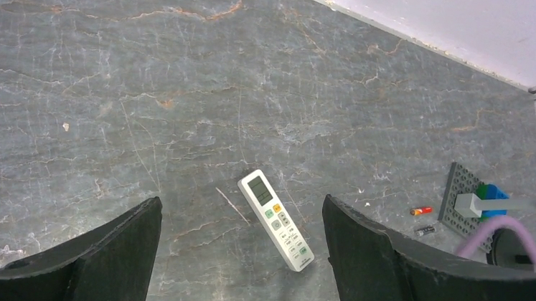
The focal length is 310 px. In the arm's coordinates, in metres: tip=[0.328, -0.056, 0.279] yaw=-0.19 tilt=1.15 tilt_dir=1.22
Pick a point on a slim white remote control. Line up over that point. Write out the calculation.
Slim white remote control: at (255, 187)
Going straight down, the gripper lands at: (171, 229)
Error right in the picture ≈ 0.108 m
Error up in the picture ≈ 0.058 m
Picture right, in the arm's axes = (cos(yaw), sin(yaw)) = (cos(-0.19), sin(-0.19)) = (0.982, -0.189)
Picture up, in the arm's axes = (-sin(yaw), cos(yaw)) = (0.189, 0.982)
Move = error right · picture right + error up · picture up = 0.108 · (0.982, -0.189) + 0.058 · (0.189, 0.982) = (0.117, 0.037) m
Target = tip + move = (0.328, -0.056) + (0.117, 0.037) = (0.445, -0.019) m
Length of the move = √(0.117² + 0.037²) = 0.123 m
Lined up before moving (within 0.02 m)? 0.123 ≥ 0.02, so no
